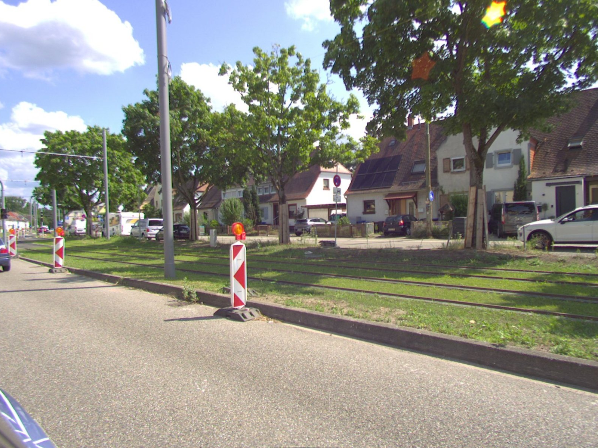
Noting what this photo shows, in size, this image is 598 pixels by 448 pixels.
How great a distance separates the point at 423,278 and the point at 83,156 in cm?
4245

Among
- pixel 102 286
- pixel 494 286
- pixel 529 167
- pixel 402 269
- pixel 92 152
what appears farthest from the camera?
pixel 92 152

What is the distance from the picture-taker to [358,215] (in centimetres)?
3315

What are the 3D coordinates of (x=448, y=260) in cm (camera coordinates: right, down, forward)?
(495, 119, 1224)

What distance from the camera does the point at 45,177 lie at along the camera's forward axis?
42.0 metres

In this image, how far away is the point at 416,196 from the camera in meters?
29.3

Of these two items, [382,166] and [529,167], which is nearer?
[529,167]

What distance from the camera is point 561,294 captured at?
6.99m

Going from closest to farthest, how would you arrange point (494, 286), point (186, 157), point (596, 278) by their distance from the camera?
point (494, 286)
point (596, 278)
point (186, 157)

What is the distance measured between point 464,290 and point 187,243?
75.3 ft

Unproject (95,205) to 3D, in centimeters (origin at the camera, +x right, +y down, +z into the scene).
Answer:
(-2420, -218, 4490)

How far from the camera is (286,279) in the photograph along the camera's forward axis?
10.3 meters

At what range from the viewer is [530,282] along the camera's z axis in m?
8.12

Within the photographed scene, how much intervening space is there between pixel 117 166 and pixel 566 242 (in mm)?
42054

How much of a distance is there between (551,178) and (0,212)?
123 ft

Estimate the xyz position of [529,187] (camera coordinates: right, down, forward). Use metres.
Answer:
(15.05, -2.29, 24.02)

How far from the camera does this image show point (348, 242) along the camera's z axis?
80.0ft

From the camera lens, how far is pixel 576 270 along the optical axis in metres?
9.52

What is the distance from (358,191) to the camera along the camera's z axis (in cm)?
3317

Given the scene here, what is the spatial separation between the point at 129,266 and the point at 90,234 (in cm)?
3366

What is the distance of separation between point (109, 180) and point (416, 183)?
32.8 metres

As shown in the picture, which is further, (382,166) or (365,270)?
(382,166)

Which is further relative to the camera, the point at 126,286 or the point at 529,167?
the point at 529,167
